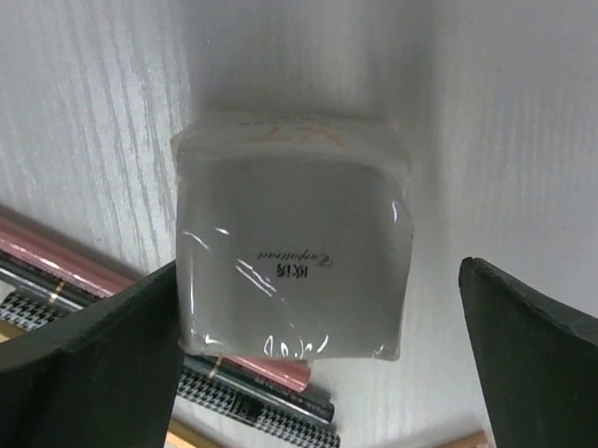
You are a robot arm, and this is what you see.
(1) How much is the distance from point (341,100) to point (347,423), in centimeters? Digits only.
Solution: 12.5
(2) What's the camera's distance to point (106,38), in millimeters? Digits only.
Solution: 144
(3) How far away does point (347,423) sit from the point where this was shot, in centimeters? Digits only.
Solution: 19.5
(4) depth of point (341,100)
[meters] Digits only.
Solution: 0.151
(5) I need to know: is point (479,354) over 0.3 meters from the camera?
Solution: No
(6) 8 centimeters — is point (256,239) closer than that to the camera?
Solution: No
